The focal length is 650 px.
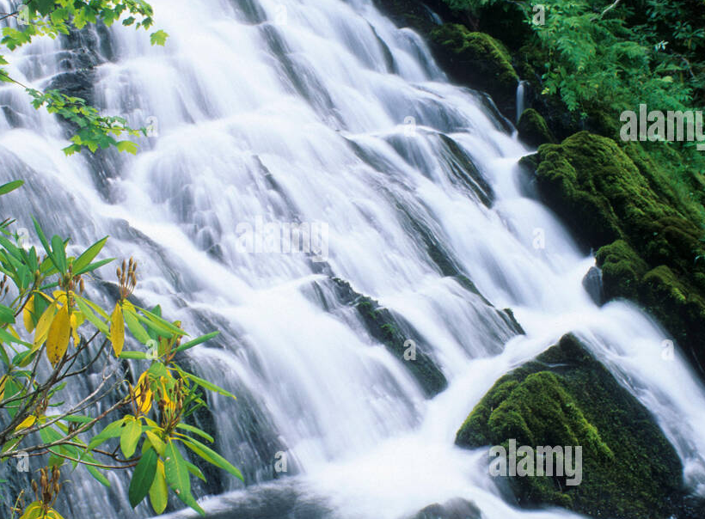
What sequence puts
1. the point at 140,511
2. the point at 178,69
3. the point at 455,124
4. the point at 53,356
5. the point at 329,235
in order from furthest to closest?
1. the point at 455,124
2. the point at 178,69
3. the point at 329,235
4. the point at 140,511
5. the point at 53,356

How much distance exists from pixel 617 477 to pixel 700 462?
984 mm

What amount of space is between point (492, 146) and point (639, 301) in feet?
9.11

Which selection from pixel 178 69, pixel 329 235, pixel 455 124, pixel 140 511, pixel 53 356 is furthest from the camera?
pixel 455 124

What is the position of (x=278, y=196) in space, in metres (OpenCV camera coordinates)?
(-0.73, -0.61, 6.29)

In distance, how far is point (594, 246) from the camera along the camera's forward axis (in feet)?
25.3

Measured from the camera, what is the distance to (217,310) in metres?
4.96

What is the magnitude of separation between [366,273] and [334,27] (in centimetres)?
496

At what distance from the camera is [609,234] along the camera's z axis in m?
7.71

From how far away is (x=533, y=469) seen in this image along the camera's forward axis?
15.7 feet

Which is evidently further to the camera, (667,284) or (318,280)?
(667,284)

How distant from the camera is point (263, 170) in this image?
6502 mm

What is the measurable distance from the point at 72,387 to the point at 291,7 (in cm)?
714

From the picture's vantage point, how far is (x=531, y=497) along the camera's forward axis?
4649 mm

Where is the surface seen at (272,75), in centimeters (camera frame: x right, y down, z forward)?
(-101, -228, 809)

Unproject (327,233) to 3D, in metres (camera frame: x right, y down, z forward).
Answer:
(-0.25, -0.25, 6.28)

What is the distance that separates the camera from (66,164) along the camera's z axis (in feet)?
18.6

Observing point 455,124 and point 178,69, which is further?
point 455,124

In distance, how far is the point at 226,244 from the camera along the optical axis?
18.7ft

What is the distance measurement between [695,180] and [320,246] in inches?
243

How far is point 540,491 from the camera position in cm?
470

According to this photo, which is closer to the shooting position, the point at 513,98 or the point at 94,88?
the point at 94,88

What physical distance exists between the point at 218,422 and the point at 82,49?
490 centimetres
